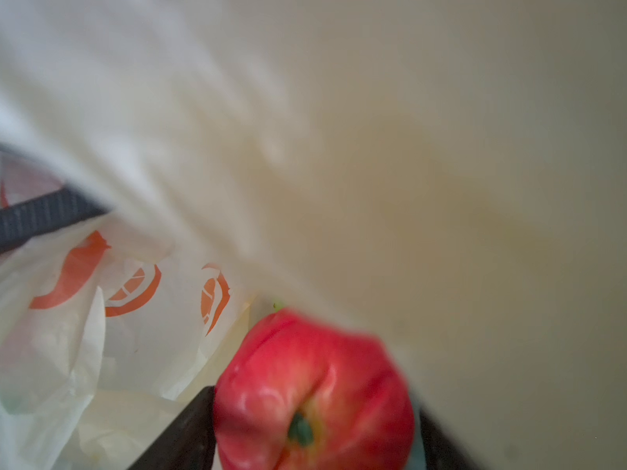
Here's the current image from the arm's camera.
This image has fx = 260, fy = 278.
1. What is the distance between the camera and point 445,400? Use mm. Number only.
183
2. Guess how far point 437,398 is from the lens. Use mm. Number only.
184
3. What's the camera's distance to the red fruit at 312,391? Use mm. Number only.
77
4. Taking 200 millimeters as the threshold, is point 257,390 beyond it from the camera?
no
5. Point 205,418 is how far from the camera? Use mm. Number only.
81
6. I'd like the distance from the camera to point 337,439. Use mm. Number only.
73
